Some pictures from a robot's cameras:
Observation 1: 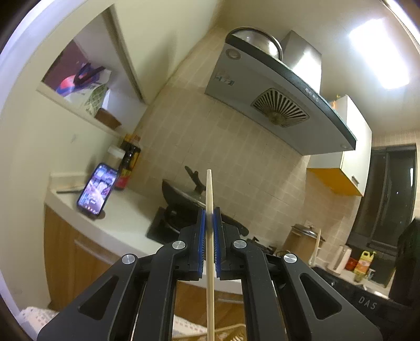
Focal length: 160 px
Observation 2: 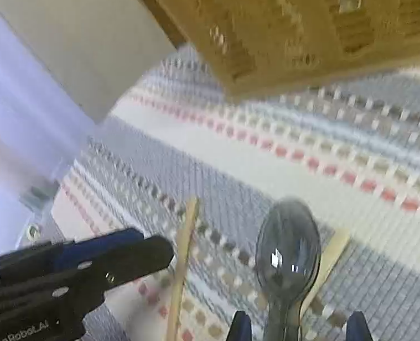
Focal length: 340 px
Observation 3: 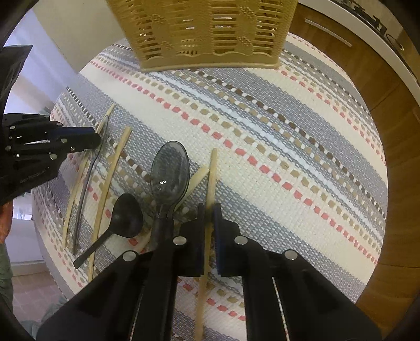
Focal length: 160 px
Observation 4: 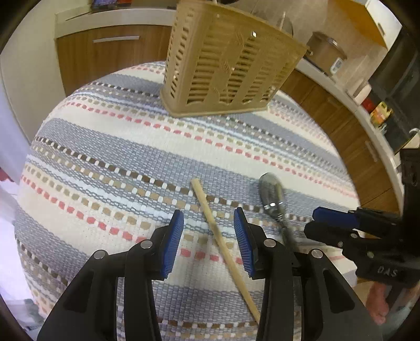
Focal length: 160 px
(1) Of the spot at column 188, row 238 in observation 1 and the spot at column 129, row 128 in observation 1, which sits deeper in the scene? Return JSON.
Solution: {"value": "spot at column 129, row 128 in observation 1"}
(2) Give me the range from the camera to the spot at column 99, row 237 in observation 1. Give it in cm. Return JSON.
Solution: {"value_cm": 33.3}
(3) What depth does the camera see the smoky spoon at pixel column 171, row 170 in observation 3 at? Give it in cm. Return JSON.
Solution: {"value_cm": 12.3}
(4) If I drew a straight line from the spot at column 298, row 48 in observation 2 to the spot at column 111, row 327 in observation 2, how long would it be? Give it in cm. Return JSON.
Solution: {"value_cm": 22.7}
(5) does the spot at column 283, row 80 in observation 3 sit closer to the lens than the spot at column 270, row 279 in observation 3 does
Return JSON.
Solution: {"value": false}
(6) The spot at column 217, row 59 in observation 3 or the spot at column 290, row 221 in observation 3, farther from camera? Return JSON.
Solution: {"value": "spot at column 217, row 59 in observation 3"}
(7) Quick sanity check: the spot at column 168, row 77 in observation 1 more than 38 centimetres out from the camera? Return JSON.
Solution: {"value": true}
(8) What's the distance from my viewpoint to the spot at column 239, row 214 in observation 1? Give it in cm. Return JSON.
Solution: {"value_cm": 104.1}
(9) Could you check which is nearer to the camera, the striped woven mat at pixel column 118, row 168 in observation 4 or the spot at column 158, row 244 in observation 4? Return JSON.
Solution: {"value": "spot at column 158, row 244 in observation 4"}
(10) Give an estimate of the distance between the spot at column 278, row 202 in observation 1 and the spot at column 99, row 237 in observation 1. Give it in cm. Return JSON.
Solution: {"value_cm": 110.9}
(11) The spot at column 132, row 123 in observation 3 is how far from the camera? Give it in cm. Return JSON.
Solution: {"value_cm": 15.5}
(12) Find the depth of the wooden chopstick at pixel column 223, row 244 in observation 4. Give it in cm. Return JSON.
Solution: {"value_cm": 13.6}
